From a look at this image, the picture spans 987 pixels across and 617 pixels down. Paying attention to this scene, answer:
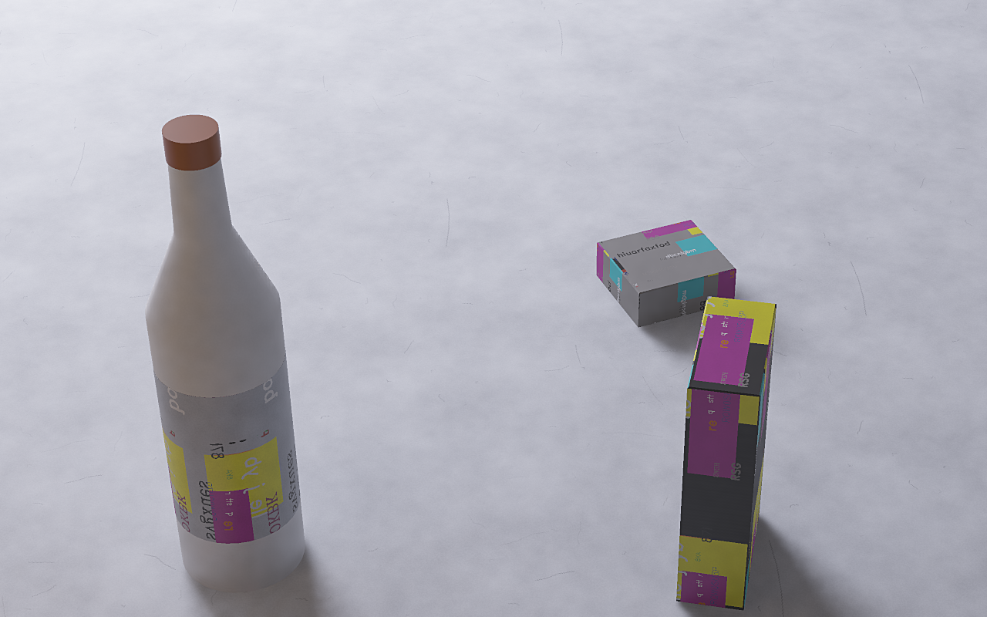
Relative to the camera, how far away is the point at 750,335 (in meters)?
1.09

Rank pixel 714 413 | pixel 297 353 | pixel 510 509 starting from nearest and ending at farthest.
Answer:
pixel 714 413 < pixel 510 509 < pixel 297 353

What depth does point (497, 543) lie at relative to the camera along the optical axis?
1190mm

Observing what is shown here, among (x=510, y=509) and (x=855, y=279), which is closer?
(x=510, y=509)

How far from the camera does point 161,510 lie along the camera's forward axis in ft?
4.01

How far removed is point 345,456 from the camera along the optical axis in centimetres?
126.1

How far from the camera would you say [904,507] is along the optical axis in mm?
1210

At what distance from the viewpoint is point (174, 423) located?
3.590 feet

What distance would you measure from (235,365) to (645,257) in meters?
0.42

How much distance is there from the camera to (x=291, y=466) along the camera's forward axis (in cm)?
113.6

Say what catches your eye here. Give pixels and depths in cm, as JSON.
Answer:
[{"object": "bottle", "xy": [222, 382], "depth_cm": 106.6}]

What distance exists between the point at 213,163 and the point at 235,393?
0.14 meters

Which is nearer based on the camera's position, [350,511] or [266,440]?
[266,440]

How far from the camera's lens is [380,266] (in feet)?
4.72

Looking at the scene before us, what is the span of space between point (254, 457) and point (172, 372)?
74 millimetres

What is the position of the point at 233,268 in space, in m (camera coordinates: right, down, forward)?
(-0.142, -0.022, 1.048)

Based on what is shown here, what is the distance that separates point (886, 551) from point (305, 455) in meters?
0.38

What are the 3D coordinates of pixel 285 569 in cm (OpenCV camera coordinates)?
(-12.6, 15.9, 116.6)
